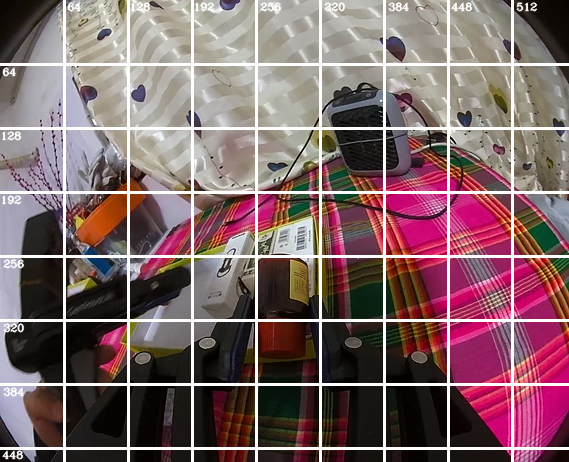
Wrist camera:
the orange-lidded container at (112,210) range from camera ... 17.7 in
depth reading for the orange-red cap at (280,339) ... 3.9 in
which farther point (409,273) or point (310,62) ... point (310,62)
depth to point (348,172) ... 14.6 in
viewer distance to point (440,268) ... 6.0 in
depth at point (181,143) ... 16.6 in
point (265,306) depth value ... 4.2 in
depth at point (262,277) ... 4.7 in
